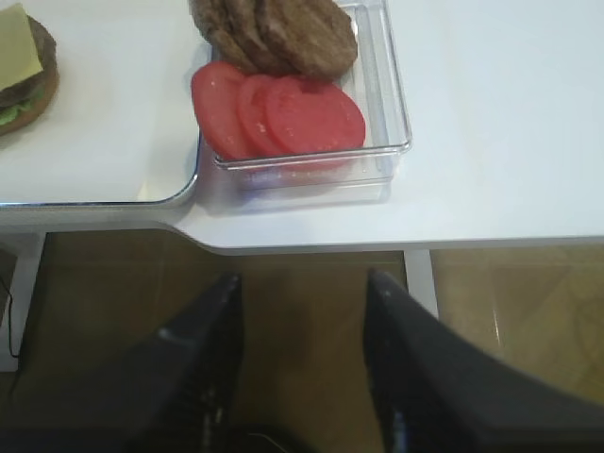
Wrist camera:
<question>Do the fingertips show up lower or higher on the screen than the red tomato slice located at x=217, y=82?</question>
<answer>The fingertips are lower in the photo.</answer>
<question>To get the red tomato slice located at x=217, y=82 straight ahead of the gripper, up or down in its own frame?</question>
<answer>Shift up.</answer>
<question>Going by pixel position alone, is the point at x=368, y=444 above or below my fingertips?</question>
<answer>The point at x=368, y=444 appears below the fingertips in the camera image.</answer>
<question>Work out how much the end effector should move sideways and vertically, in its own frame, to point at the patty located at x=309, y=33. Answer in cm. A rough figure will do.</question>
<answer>Move 1 cm right and 7 cm up.</answer>
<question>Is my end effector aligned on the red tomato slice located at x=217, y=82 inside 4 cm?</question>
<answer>no</answer>
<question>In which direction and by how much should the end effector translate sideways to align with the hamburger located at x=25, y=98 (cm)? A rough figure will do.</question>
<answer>It comes to 21 cm left.</answer>
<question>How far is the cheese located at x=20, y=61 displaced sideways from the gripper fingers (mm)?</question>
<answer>I'd say 212 mm left.</answer>
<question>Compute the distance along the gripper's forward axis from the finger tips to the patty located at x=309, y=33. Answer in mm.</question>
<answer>281 mm.</answer>
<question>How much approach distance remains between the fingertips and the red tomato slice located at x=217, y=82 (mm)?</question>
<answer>230 mm forward.</answer>
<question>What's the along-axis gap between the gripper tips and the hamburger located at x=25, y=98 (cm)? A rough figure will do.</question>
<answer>Looks like 27 cm.</answer>
